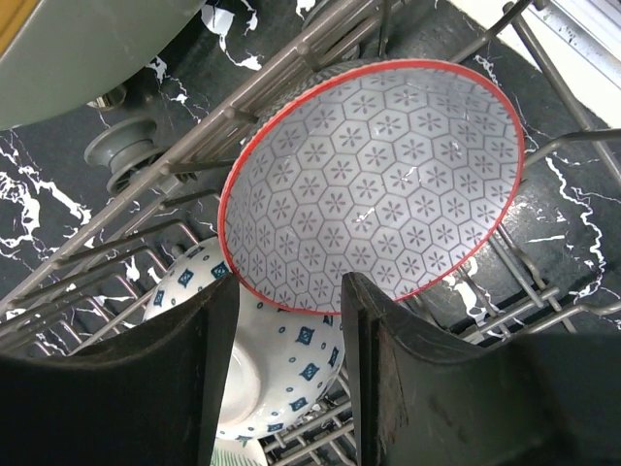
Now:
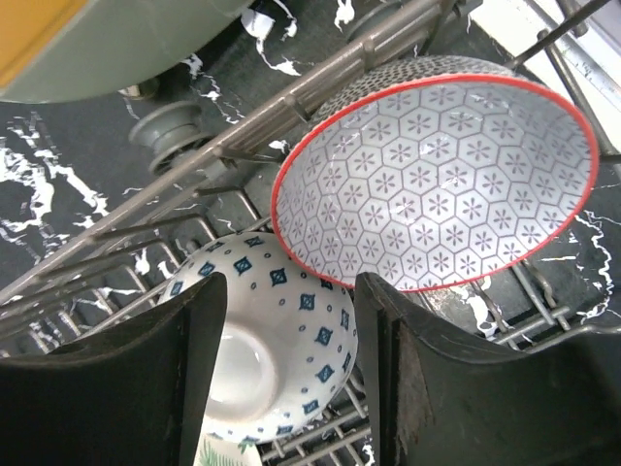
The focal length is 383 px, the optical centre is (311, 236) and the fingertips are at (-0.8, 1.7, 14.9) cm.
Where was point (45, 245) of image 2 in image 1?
[40, 258]
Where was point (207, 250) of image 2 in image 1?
[188, 256]
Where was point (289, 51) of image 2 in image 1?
[253, 46]
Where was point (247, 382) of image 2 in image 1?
[231, 386]
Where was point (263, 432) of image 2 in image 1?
[254, 431]
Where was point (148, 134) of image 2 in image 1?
[102, 154]
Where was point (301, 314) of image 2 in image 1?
[280, 317]
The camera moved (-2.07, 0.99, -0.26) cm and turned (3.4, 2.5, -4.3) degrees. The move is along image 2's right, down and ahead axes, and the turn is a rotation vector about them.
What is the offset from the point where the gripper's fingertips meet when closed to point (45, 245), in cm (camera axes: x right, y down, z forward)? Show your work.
Match in image 1: (40, 258)
Lens distortion: small
Without the rotation = (40, 258) rotated by (-3.4, -2.5, 4.3) degrees = (11, 260)
Disparity in x = 11 - 45 = -34 px
Pixels from centre = 11 - 311 = -300 px
Depth = (focal length × move right - pixels from centre × move ahead) / disparity = (383 × (-2.07) - (-300) × (-0.26)) / (-34) = (-792.81 - 78) / (-34) = -870.81 / (-34) = 25.6 cm
Right of the camera ≈ -18.0 cm
Down from the camera ≈ 0.6 cm
Offset = (right, down, depth) - fingertips = (-18.0, 0.6, 25.6) - (-0.8, 1.7, 14.9) = (-17.2, -1.1, 10.7) cm
Between the fingers? no
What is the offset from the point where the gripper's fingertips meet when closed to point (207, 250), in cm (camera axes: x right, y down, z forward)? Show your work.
Match in image 1: (188, 256)
Lens distortion: small
Without the rotation = (188, 256) rotated by (-3.4, -2.5, 4.3) degrees = (167, 269)
Disparity in x = 167 - 207 = -40 px
Pixels from centre = 167 - 311 = -144 px
Depth = (focal length × move right - pixels from centre × move ahead) / disparity = (383 × (-2.07) - (-144) × (-0.26)) / (-40) = (-792.81 - 37.44) / (-40) = -830.25 / (-40) = 20.8 cm
Right of the camera = (x - centre x) × depth / focal length = (207 - 311) × 20.8 / 383 = -5.6 cm
Down from the camera = (y - centre y) × depth / focal length = (250 - 236) × 20.8 / 383 = 0.8 cm
Offset = (right, down, depth) - fingertips = (-5.6, 0.8, 20.8) - (-0.8, 1.7, 14.9) = (-4.8, -0.9, 5.9) cm
Between the fingers? no
